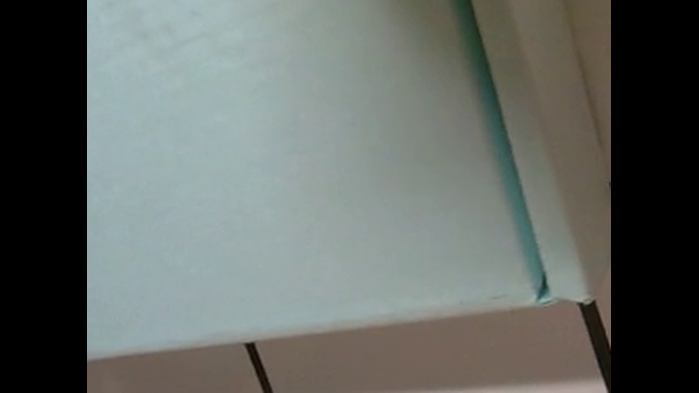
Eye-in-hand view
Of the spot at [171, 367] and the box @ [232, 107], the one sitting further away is the spot at [171, 367].
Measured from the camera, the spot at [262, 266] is 133 mm away.
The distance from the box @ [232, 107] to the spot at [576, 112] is 62 mm.
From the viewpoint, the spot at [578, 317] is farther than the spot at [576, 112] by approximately 25 mm.
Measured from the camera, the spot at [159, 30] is 132 mm away.
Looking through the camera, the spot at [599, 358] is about 145 mm away.
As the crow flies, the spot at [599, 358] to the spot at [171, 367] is 136 mm.
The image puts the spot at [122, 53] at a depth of 138 mm.
